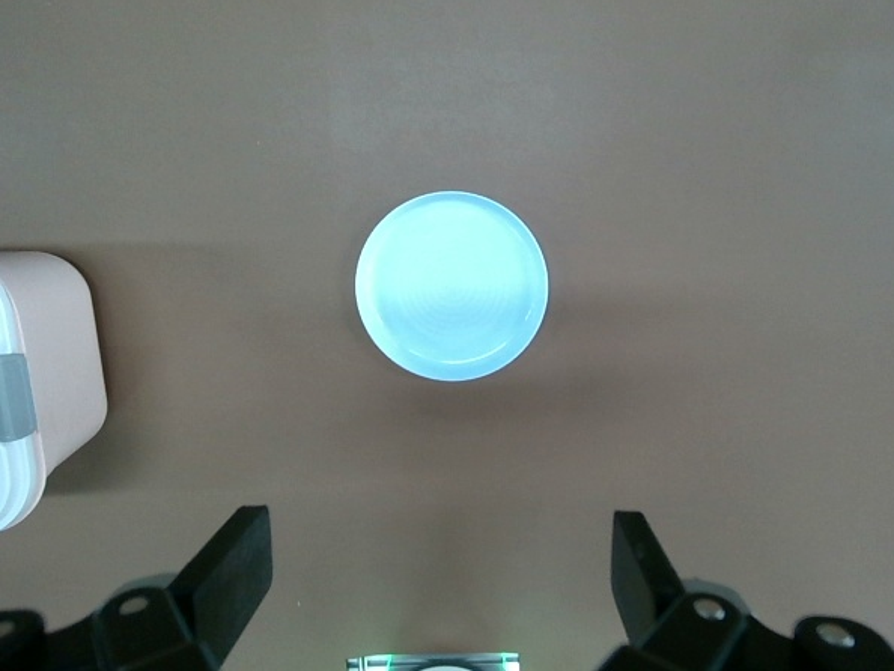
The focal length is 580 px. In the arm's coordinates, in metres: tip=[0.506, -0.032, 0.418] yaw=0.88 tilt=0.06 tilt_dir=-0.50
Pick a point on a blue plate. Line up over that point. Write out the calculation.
Blue plate: at (450, 286)
Spot straight below the gripper: (464, 297)
Error right in the picture ≈ -0.014 m
Error up in the picture ≈ 0.011 m
Picture right, in the arm's axes = (cos(yaw), sin(yaw)) = (cos(0.88), sin(0.88)) = (0.637, 0.771)
Picture up, in the arm's axes = (-sin(yaw), cos(yaw)) = (-0.771, 0.637)
Move = error right · picture right + error up · picture up = -0.014 · (0.637, 0.771) + 0.011 · (-0.771, 0.637) = (-0.017, -0.004) m
Goal = tip + move = (0.506, -0.032) + (-0.017, -0.004) = (0.489, -0.036) m
Distance to move = √((-0.017)² + (-0.004)²) = 0.017 m
Lined up already (within 0.02 m)? 0.017 < 0.02, so yes
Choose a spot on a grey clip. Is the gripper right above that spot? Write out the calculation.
Grey clip: at (15, 399)
Spot straight below the gripper: (464, 297)
Error right in the picture ≈ -0.333 m
Error up in the picture ≈ -0.049 m
Picture right, in the arm's axes = (cos(yaw), sin(yaw)) = (cos(0.88), sin(0.88)) = (0.637, 0.771)
Picture up, in the arm's axes = (-sin(yaw), cos(yaw)) = (-0.771, 0.637)
Move = error right · picture right + error up · picture up = -0.333 · (0.637, 0.771) + (-0.049) · (-0.771, 0.637) = (-0.174, -0.288) m
Goal = tip + move = (0.506, -0.032) + (-0.174, -0.288) = (0.332, -0.320) m
Distance to move = √((-0.174)² + (-0.288)²) = 0.336 m
Lined up (within 0.02 m)? 0.336 ≥ 0.02, so no
